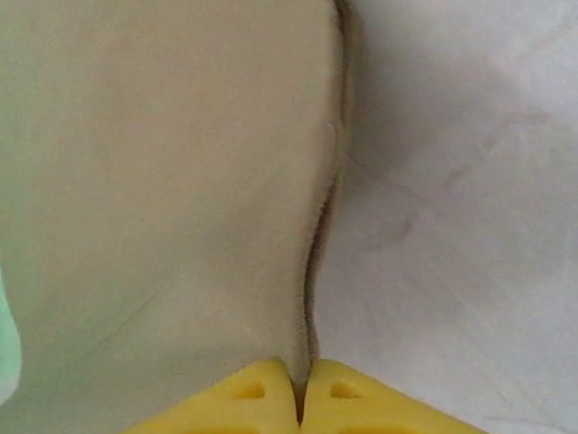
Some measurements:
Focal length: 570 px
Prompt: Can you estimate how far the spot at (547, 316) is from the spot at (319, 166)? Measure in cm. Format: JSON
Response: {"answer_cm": 8.3}

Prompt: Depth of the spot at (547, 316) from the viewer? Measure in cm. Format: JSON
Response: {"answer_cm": 14.8}

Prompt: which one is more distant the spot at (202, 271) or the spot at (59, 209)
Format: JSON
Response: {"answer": "spot at (59, 209)"}

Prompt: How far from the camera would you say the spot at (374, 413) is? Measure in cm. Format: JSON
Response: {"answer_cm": 7.4}

